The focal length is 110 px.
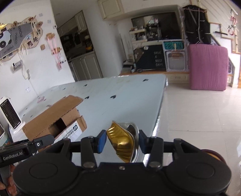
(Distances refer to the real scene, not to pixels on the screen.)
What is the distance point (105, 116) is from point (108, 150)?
165mm

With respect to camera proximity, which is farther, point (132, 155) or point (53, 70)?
point (53, 70)

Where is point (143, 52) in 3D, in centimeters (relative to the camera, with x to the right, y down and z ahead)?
(38.7, -100.5, 195.7)

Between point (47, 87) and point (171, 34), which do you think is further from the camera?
point (171, 34)

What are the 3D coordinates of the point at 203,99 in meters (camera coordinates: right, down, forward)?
(1.212, -0.085, 1.387)

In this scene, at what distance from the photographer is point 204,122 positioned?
1067 mm

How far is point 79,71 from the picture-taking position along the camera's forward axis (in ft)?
9.122

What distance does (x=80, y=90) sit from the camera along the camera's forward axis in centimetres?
69.4

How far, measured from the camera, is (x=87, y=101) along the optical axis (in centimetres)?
52.0

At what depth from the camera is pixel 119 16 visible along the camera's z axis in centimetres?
168.3

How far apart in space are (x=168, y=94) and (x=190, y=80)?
455mm

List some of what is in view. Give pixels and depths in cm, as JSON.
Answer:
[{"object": "crumpled gold foil cup", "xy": [122, 142], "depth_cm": 12.3}]

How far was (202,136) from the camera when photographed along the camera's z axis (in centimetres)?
93.2

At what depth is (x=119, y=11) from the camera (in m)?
1.504

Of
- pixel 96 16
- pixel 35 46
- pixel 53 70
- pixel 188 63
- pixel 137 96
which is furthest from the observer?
pixel 96 16

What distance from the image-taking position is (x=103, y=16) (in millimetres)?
1650

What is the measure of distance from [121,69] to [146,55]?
2.338 ft

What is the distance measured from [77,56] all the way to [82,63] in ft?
0.819
